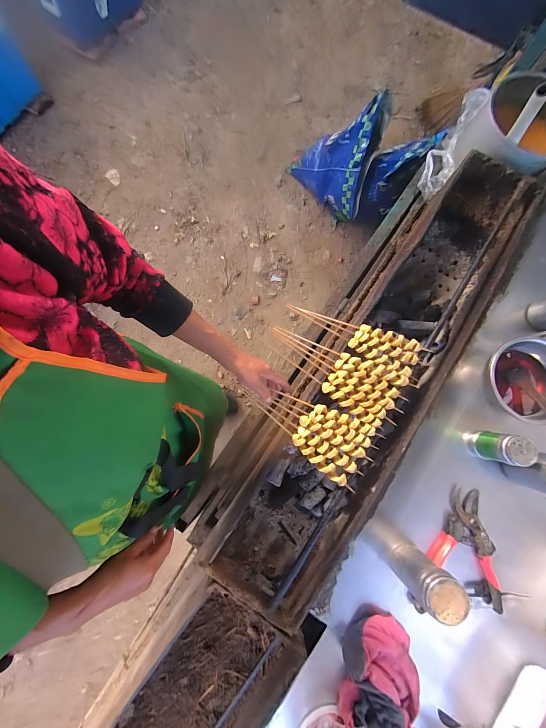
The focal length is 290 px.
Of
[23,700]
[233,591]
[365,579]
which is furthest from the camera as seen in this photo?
[23,700]

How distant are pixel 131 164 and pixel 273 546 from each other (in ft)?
5.488

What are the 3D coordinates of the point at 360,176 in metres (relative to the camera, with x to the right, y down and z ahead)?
(0.311, -0.696, 1.075)

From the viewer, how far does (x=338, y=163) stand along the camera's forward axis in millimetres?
1134

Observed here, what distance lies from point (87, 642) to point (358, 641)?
128.0 centimetres

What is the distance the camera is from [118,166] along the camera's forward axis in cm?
131.2

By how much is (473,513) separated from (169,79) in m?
2.033

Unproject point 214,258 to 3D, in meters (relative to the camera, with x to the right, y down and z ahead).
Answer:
(-0.296, -0.517, 1.357)

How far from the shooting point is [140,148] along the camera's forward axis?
4.316 feet

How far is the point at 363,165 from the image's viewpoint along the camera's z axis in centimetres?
104.6

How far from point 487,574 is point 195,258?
1.453 m

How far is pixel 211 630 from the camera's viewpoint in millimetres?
558

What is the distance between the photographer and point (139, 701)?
0.532 metres

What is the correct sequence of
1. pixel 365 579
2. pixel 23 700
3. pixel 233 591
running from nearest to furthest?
1. pixel 233 591
2. pixel 365 579
3. pixel 23 700

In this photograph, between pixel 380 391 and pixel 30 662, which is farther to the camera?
pixel 30 662

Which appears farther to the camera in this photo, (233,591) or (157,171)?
(157,171)

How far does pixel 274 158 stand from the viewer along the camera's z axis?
1448 mm

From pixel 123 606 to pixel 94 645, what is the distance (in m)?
0.176

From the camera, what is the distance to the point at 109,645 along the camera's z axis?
1129mm

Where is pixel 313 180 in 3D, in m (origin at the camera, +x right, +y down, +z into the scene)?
(0.164, -0.811, 1.262)

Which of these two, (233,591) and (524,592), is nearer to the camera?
(233,591)

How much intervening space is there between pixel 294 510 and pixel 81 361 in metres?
0.541

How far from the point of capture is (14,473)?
0.567 feet
